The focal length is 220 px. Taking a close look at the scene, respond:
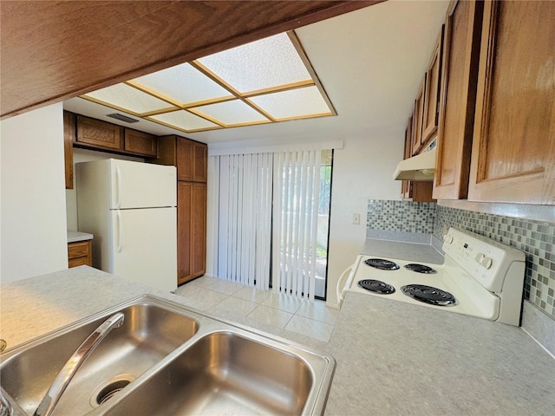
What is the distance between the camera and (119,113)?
7.15 ft

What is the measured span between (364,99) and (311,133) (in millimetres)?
1030

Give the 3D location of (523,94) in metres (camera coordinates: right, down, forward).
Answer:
(0.48, -0.22, 0.43)

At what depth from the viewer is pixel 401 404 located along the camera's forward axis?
1.64 ft

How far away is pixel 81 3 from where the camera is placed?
1.19 ft

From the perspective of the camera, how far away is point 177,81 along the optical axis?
149 centimetres

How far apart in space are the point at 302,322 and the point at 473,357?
204cm

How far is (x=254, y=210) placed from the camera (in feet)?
10.8

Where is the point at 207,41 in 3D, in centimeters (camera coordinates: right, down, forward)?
(-14, -34, 44)

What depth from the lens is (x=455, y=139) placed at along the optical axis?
29.2 inches

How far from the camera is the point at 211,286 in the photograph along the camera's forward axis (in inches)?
130

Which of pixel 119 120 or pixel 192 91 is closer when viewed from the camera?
pixel 192 91

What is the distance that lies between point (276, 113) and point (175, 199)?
5.91 ft

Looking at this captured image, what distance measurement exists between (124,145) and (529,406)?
3494mm

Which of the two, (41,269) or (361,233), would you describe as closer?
(41,269)

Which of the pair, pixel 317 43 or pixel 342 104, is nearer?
pixel 317 43

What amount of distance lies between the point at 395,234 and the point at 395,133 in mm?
1157

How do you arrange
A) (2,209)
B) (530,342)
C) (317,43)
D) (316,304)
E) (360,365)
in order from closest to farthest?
(360,365) < (530,342) < (317,43) < (2,209) < (316,304)

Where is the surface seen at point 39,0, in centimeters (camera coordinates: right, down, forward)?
(-38, -34, 35)

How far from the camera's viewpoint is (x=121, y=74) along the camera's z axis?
595 mm

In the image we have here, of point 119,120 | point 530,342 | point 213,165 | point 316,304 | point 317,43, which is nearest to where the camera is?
point 530,342

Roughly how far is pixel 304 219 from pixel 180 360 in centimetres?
238

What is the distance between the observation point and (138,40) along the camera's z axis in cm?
45
